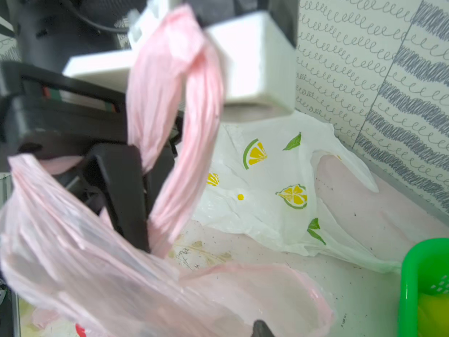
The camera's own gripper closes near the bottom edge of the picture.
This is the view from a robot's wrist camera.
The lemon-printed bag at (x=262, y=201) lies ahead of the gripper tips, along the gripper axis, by 0.303 meters.
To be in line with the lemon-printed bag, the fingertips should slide 0.102 meters right.
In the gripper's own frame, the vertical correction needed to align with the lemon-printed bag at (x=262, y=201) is 0.101 meters down.
